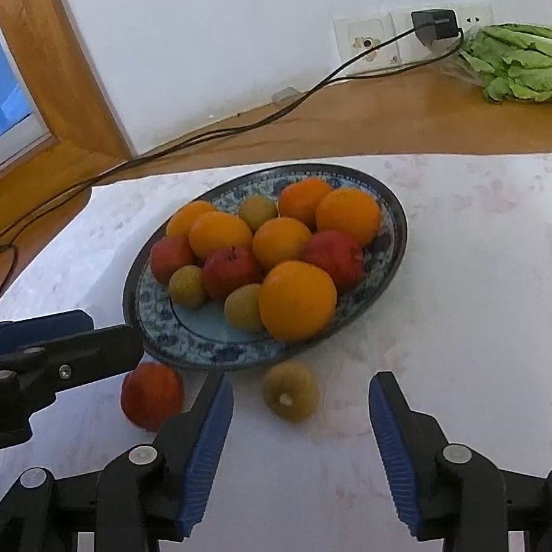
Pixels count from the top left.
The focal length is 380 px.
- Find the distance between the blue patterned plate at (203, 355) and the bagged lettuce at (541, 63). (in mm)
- roughly 441 mm
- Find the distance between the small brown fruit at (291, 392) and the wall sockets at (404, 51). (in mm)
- roughly 531 mm
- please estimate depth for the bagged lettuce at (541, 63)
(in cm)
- roughly 31.4 cm
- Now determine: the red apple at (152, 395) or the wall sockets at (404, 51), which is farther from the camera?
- the wall sockets
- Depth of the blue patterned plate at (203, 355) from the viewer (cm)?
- roughly 18.4 cm
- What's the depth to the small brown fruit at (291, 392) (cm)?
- roughly 14.8 cm
